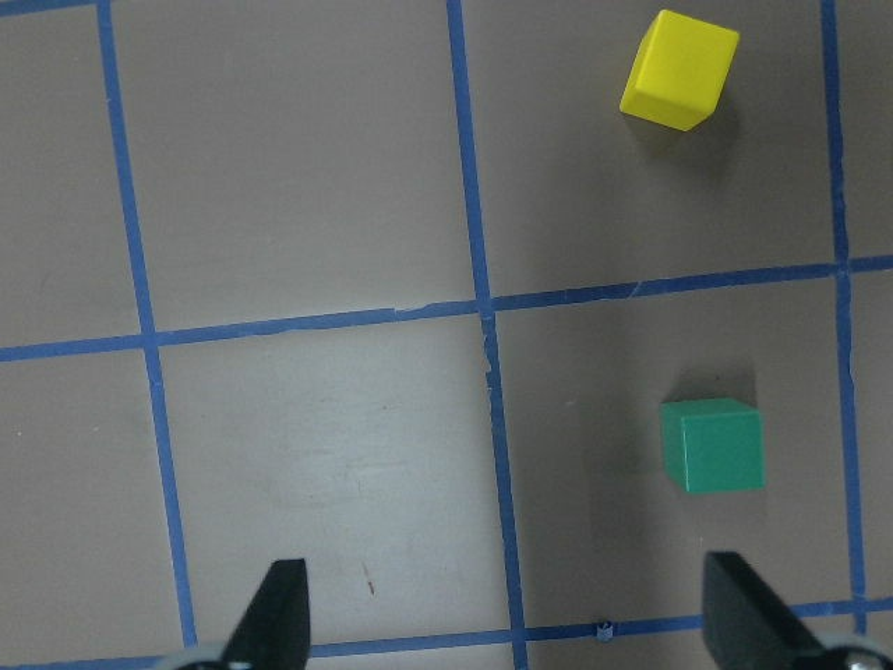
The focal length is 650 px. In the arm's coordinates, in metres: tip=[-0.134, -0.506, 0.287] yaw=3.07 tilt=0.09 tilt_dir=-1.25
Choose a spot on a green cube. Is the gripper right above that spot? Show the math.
Green cube: at (712, 436)
Where the gripper would land: (485, 404)
Gap right in the picture ≈ 0.139 m
Gap up in the picture ≈ -0.014 m
Picture right, in the arm's axes = (cos(yaw), sin(yaw)) = (cos(3.07), sin(3.07)) = (-0.997, 0.072)
Picture up, in the arm's axes = (-sin(yaw), cos(yaw)) = (-0.072, -0.997)
Move = gap right * picture right + gap up * picture up = 0.139 * (-0.997, 0.072) + (-0.014) * (-0.072, -0.997) = (-0.138, 0.024) m
New position = tip + move = (-0.134, -0.506) + (-0.138, 0.024) = (-0.272, -0.482) m
Distance to move = sqrt((-0.138)^2 + 0.024^2) = 0.140 m
Lined up (within 0.02 m)? 0.140 >= 0.02, so no
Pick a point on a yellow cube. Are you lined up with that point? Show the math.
Yellow cube: at (684, 59)
Where the gripper would land: (485, 404)
Gap right in the picture ≈ 0.120 m
Gap up in the picture ≈ 0.213 m
Picture right, in the arm's axes = (cos(yaw), sin(yaw)) = (cos(3.07), sin(3.07)) = (-0.997, 0.072)
Picture up, in the arm's axes = (-sin(yaw), cos(yaw)) = (-0.072, -0.997)
Move = gap right * picture right + gap up * picture up = 0.120 * (-0.997, 0.072) + 0.213 * (-0.072, -0.997) = (-0.135, -0.204) m
New position = tip + move = (-0.134, -0.506) + (-0.135, -0.204) = (-0.269, -0.710) m
Distance to move = sqrt((-0.135)^2 + (-0.204)^2) = 0.245 m
Lined up (within 0.02 m)? 0.245 >= 0.02, so no
